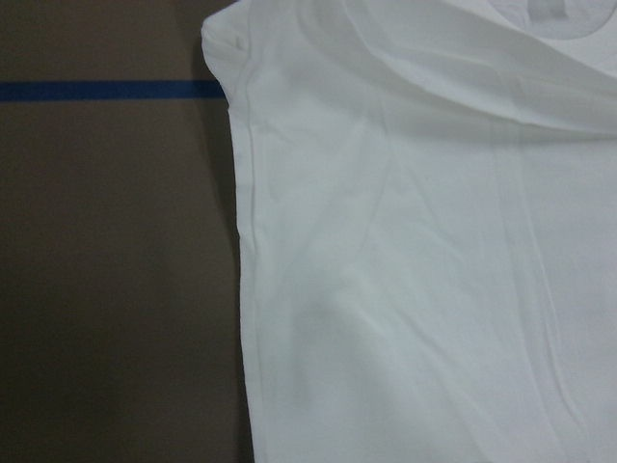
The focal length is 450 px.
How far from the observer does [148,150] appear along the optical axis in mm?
216

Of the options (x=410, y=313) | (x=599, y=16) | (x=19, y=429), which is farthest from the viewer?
(x=599, y=16)

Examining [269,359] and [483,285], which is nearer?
[269,359]

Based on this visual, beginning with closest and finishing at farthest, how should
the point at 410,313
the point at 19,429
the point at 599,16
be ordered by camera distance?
the point at 19,429, the point at 410,313, the point at 599,16

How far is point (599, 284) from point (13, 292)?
12.05 inches

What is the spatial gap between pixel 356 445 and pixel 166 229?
13.4 centimetres

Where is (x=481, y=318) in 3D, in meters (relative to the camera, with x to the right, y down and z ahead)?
(0.091, 0.045, 0.238)

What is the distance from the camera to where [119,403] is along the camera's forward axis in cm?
19.4

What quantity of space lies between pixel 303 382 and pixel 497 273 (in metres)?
0.122

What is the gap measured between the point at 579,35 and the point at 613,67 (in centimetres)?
3.1

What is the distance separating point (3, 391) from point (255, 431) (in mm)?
107

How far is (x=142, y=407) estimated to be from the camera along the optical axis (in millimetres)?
196

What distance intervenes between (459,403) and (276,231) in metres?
0.124

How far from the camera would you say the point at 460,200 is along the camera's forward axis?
248 mm

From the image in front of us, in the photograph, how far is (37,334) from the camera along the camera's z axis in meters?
0.191

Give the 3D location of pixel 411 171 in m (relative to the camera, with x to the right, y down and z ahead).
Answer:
(0.056, -0.034, 0.244)

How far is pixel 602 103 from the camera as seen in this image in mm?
287

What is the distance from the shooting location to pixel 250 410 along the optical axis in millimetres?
205

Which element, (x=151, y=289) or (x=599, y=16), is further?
(x=599, y=16)

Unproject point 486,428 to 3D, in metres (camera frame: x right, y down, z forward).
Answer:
(0.089, 0.098, 0.225)

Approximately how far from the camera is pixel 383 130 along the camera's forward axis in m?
0.245

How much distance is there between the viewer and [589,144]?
280mm
